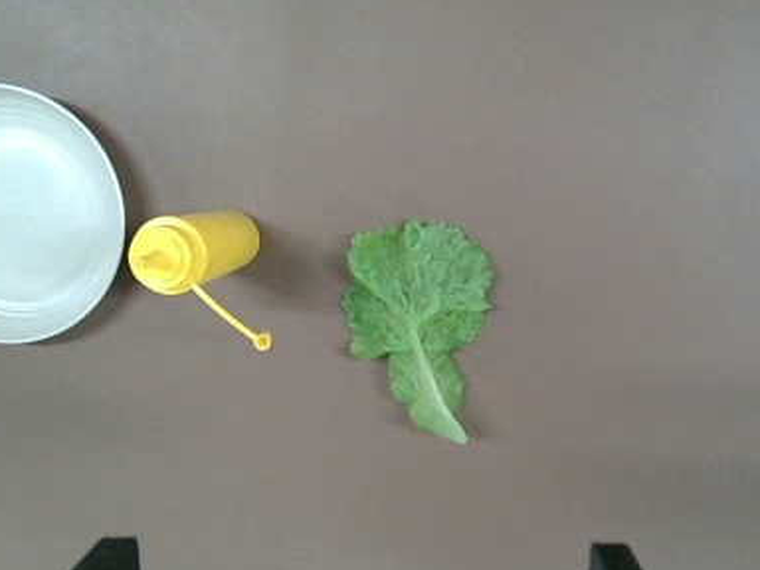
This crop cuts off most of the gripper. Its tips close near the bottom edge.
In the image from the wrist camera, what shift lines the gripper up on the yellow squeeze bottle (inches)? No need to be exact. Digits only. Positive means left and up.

(5, 2)

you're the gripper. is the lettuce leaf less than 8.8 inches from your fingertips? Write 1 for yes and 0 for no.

0

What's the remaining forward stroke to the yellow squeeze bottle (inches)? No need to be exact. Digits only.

12

